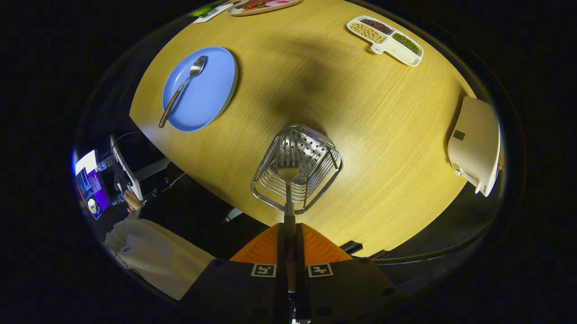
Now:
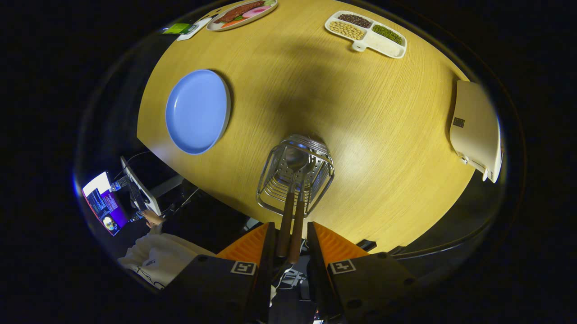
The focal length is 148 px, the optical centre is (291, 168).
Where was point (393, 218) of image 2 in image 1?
[382, 222]
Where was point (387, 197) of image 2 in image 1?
[380, 200]
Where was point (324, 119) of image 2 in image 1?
[330, 113]
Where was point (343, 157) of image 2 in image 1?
[344, 154]
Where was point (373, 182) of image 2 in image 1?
[368, 183]
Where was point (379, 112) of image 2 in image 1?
[386, 114]
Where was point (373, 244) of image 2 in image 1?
[359, 246]
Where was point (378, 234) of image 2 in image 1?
[366, 236]
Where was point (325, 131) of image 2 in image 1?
[329, 125]
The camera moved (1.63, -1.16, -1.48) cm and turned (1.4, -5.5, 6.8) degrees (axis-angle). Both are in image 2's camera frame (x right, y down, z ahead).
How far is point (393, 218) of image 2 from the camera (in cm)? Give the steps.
Match in image 1: (382, 222)
Lens distortion: too large to triangulate
Estimated depth ≈ 26.3 cm
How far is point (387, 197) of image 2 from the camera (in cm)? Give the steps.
Match in image 1: (380, 200)
Lens distortion: too large to triangulate
Estimated depth ≈ 24.6 cm
